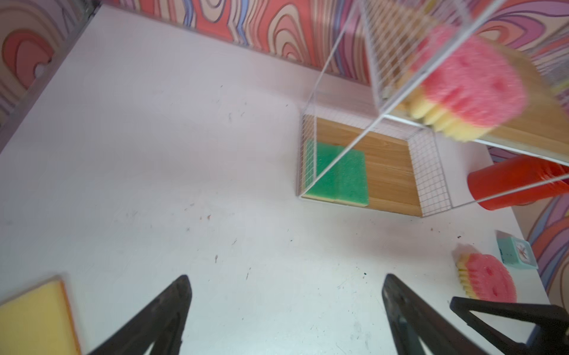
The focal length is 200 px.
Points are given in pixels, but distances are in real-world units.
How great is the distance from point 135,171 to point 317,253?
1.114ft

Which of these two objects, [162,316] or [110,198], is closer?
[162,316]

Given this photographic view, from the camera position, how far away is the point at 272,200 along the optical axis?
0.376m

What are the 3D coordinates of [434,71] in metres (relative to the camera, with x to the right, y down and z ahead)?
(0.121, -0.078, 0.161)

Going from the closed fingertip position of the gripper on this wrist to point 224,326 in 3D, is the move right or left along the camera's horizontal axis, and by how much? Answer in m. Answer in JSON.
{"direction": "left", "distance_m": 0.088}

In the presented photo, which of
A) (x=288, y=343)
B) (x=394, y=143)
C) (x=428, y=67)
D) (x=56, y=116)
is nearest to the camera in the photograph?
(x=428, y=67)

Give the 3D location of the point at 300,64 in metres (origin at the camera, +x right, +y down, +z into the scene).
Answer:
(0.040, -0.287, 0.553)

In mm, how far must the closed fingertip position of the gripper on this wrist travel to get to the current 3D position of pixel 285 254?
264

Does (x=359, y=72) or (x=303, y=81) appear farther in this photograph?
(x=359, y=72)

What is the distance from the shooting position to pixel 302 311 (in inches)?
12.63

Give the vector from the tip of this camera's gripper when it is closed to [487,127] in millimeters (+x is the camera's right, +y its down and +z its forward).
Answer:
(169, -88, 71)

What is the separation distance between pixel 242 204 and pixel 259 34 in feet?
1.394

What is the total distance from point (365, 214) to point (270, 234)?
0.683 ft

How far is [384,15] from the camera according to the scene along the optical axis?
24.2 centimetres

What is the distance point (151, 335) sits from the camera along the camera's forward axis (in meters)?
0.068

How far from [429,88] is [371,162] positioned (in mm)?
309

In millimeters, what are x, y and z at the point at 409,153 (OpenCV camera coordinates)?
(318, -51, 509)

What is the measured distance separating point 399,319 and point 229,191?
1.040ft

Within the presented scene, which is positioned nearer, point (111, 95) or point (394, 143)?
point (111, 95)

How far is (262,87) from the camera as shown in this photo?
0.474 meters

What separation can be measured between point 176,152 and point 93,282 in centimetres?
20.6

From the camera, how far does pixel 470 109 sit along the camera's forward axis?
159mm

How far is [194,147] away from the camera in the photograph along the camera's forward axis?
1.224 ft

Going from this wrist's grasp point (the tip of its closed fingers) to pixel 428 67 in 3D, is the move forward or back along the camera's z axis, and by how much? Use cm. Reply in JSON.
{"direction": "forward", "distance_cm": 4.7}

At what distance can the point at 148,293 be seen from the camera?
0.277m

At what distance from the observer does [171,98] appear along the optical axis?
1.306 feet

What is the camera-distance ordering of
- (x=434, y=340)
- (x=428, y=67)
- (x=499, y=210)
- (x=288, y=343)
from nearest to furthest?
(x=434, y=340) → (x=428, y=67) → (x=288, y=343) → (x=499, y=210)
